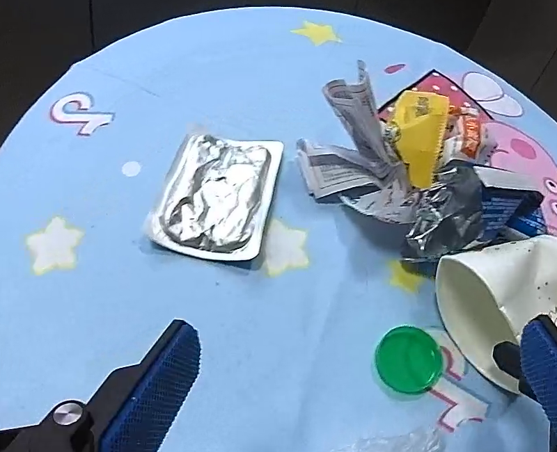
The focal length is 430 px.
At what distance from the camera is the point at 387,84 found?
371mm

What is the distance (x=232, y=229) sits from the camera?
24.2cm

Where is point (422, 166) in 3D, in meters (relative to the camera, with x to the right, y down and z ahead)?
(0.080, -0.033, 0.229)

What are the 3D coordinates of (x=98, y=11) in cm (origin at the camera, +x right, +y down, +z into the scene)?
(-34.6, -37.6, 66.1)

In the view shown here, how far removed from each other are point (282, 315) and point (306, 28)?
1.022 feet

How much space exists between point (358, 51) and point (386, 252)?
0.24m

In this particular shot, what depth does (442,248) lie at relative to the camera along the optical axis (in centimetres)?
22.8

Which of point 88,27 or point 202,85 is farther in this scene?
point 88,27

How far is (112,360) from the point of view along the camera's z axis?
19.6 centimetres

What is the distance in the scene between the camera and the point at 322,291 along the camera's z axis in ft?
0.78

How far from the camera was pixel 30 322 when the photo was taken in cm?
19.8

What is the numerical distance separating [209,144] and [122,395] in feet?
0.69

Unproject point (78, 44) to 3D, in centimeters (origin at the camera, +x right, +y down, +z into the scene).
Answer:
(-38.9, -32.6, 68.7)

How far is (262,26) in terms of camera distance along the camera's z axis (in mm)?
401

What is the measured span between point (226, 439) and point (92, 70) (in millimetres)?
298

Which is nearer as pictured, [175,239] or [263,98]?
[175,239]

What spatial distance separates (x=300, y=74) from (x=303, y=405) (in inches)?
10.74

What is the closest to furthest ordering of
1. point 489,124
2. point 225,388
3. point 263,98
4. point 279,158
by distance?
1. point 225,388
2. point 279,158
3. point 263,98
4. point 489,124

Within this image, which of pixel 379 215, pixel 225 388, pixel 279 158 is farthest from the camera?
pixel 279 158

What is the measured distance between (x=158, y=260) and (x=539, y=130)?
15.00 inches

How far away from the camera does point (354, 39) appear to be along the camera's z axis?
1.360 feet

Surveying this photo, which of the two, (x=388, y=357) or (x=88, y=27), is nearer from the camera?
(x=388, y=357)

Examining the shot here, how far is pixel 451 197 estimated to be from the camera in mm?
219
